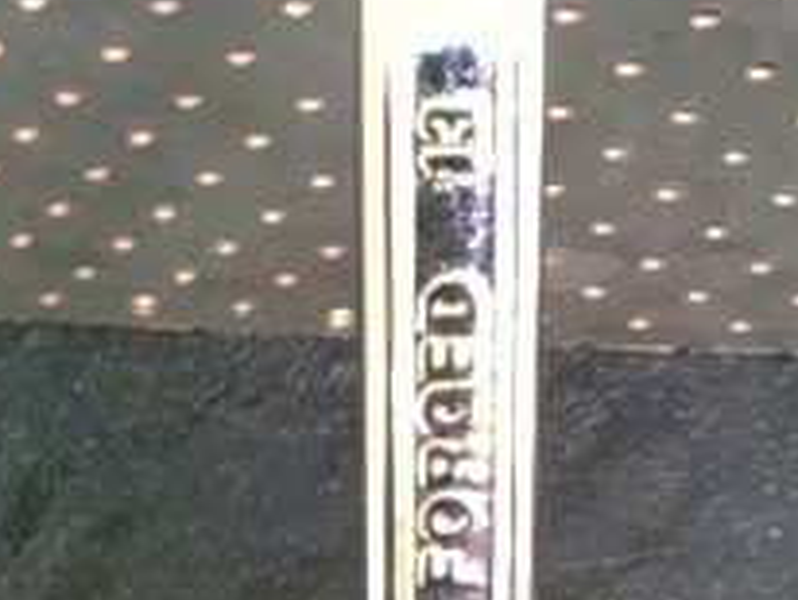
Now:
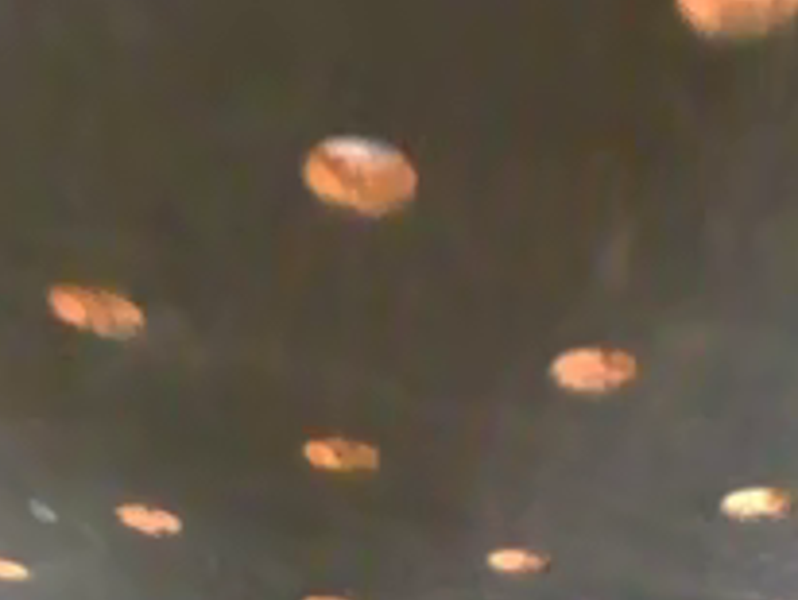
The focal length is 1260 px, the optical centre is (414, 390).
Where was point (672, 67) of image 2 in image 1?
out of view
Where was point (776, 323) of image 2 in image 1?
out of view
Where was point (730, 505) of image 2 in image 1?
out of view
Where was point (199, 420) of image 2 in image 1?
out of view
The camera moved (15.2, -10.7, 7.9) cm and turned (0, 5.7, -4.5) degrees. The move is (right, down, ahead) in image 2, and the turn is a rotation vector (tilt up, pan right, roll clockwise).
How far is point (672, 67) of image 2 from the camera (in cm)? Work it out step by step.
Match in image 1: out of view, so can't triangulate
Estimated depth ≈ 4.0 cm
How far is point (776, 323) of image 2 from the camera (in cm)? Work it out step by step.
Match in image 1: out of view, so can't triangulate
Estimated depth ≈ 5.2 cm
